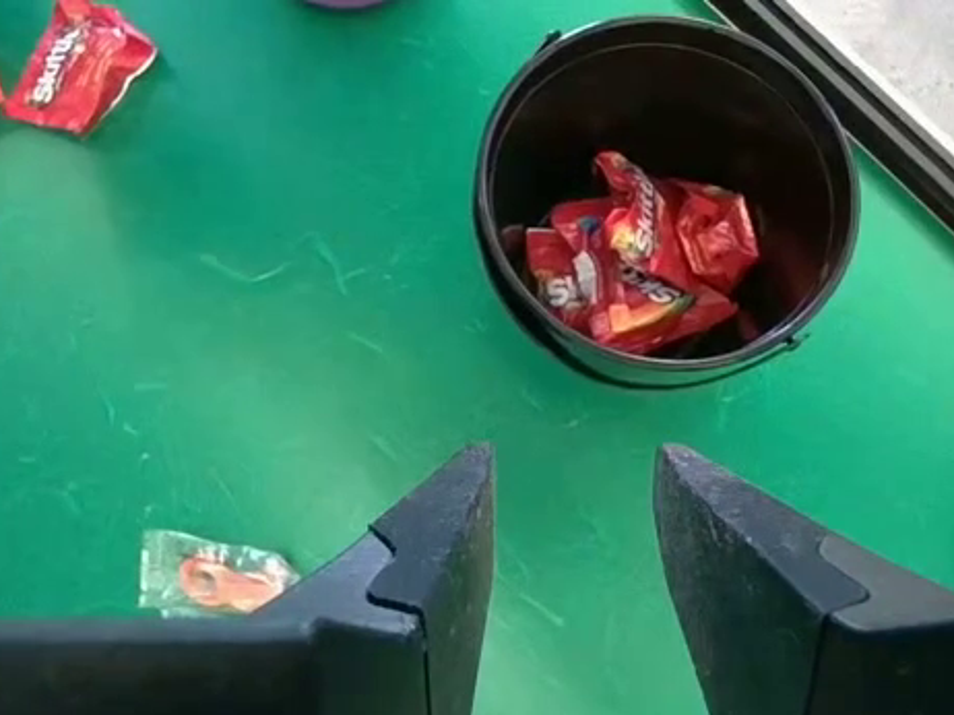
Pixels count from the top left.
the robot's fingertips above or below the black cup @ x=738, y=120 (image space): below
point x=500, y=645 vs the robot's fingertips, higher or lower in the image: lower
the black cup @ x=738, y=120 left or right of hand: right
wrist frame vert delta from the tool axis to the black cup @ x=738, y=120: 5.4 cm up
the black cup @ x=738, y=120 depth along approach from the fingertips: 22.5 cm
